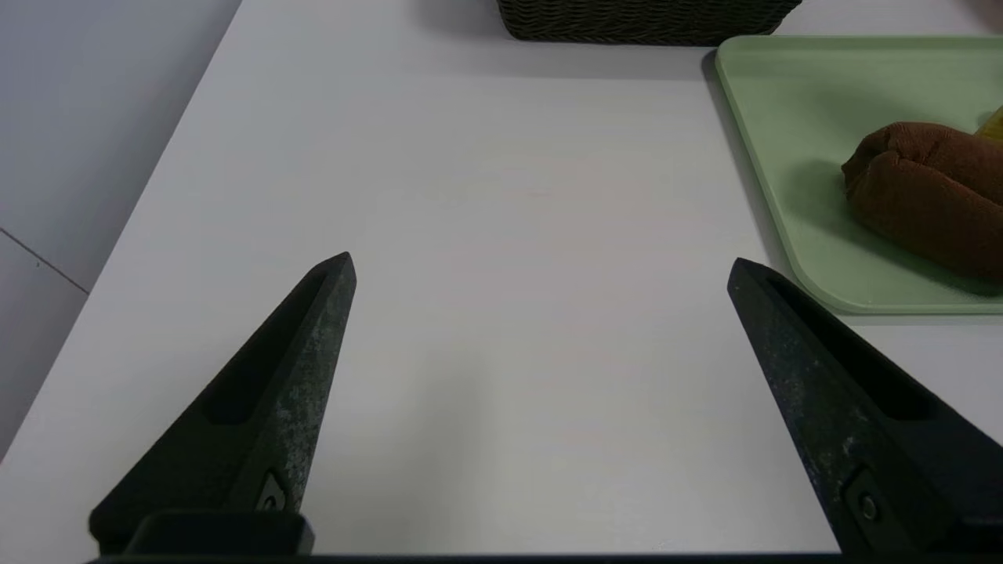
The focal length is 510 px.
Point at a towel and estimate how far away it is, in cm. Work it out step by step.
Pixel: (932, 192)
Edge pixels: (915, 253), (946, 126)
Span in pixels = √((946 - 915)² + (253 - 126)²) = 131 px
Real span ≈ 7.3 cm
Distance = focal length × real span / span in pixels = 510 × 7.3 / 131 = 28.4 cm
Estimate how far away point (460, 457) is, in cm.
25.1
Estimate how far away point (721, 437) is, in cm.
25.7
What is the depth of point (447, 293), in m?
0.303
